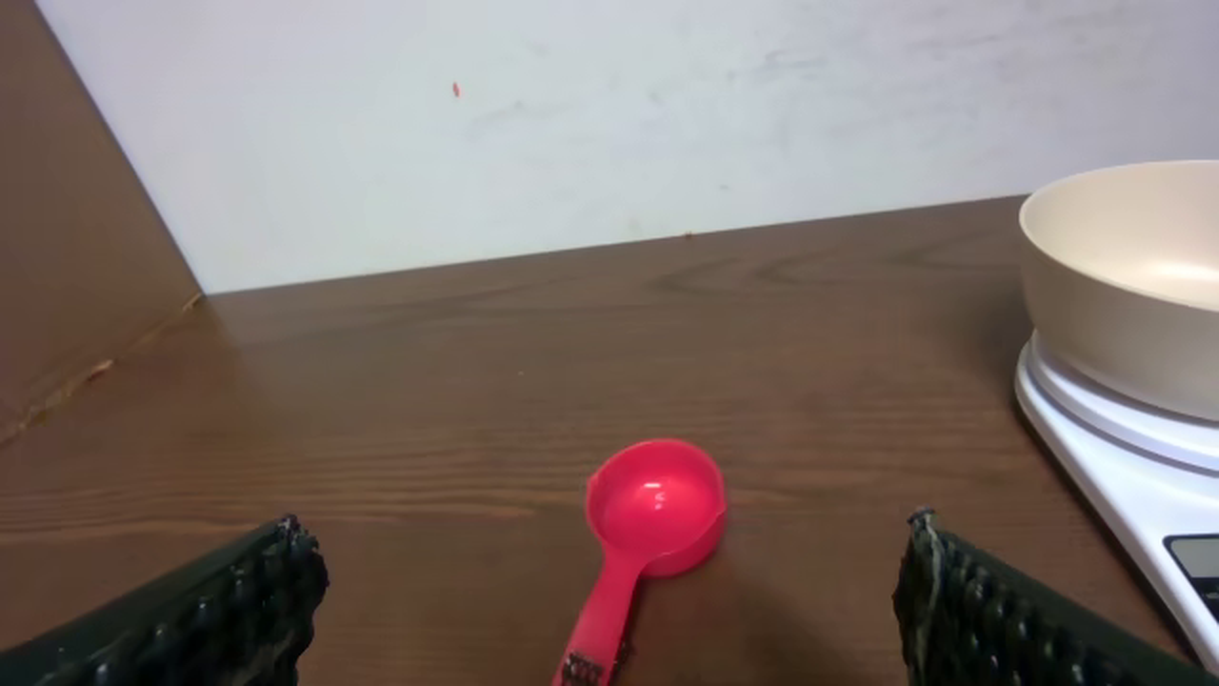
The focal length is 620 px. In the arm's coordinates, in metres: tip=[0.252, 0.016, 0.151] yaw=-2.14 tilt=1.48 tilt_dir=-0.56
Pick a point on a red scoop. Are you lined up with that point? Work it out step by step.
Red scoop: pixel (654, 505)
Spot straight below the gripper: below the image
Offset right in the image ≈ -0.004 m
Offset up in the image ≈ 0.157 m
Image right, in the arm's axes = (cos(yaw), sin(yaw)) = (cos(-2.14), sin(-2.14)) = (-0.539, -0.842)
Image up, in the arm's axes = (-sin(yaw), cos(yaw)) = (0.842, -0.539)
Move = offset right · image right + offset up · image up = -0.004 · (-0.539, -0.842) + 0.157 · (0.842, -0.539) = (0.134, -0.081) m
New position = tip + move = (0.252, 0.016) + (0.134, -0.081) = (0.386, -0.065) m
Distance to move = √(0.134² + (-0.081)²) = 0.157 m
Lined up (within 0.02 m)? 0.157 ≥ 0.02, so no
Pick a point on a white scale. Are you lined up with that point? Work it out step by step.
White scale: pixel (1136, 450)
Spot straight below the gripper: below the image
Offset right in the image ≈ 0.208 m
Offset up in the image ≈ 0.139 m
Image right, in the arm's axes = (cos(yaw), sin(yaw)) = (cos(-2.14), sin(-2.14)) = (-0.539, -0.842)
Image up, in the arm's axes = (-sin(yaw), cos(yaw)) = (0.842, -0.539)
Move = offset right · image right + offset up · image up = 0.208 · (-0.539, -0.842) + 0.139 · (0.842, -0.539) = (0.005, -0.250) m
New position = tip + move = (0.252, 0.016) + (0.005, -0.250) = (0.257, -0.234) m
Distance to move = √(0.005² + (-0.250)²) = 0.250 m
Lined up (within 0.02 m)? 0.250 ≥ 0.02, so no
